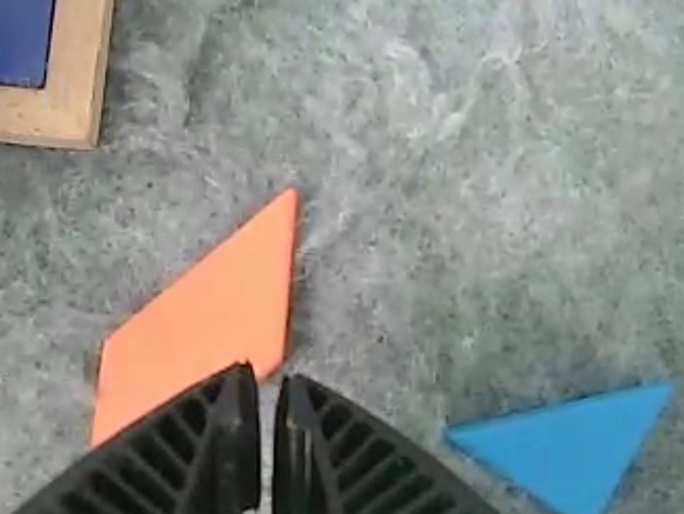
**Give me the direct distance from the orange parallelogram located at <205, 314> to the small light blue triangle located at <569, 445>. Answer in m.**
0.078 m

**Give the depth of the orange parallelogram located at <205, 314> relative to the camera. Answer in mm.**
184 mm

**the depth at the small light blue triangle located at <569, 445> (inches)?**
7.6 in

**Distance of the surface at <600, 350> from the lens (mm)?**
202 mm

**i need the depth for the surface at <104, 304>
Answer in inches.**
7.5 in

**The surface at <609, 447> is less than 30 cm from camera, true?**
Yes

